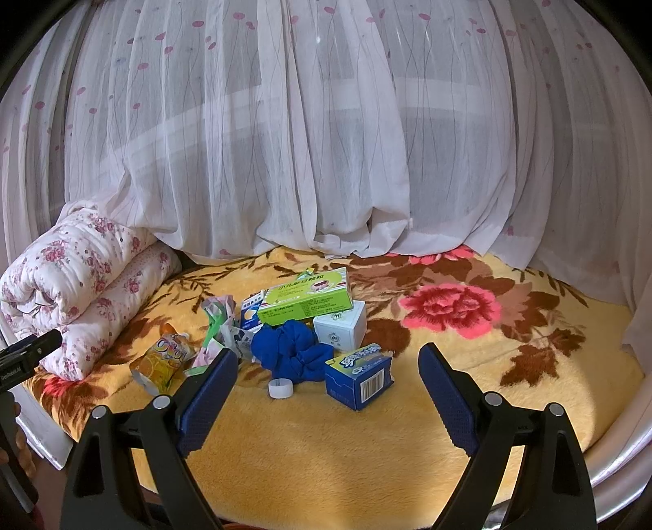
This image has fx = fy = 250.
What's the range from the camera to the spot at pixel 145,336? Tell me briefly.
Estimated at 17.6 inches.
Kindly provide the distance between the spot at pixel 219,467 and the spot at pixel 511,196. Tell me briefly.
31.7 inches
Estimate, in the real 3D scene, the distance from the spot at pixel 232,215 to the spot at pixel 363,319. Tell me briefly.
17.9 inches or so.
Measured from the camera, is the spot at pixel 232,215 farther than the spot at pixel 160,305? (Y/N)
Y
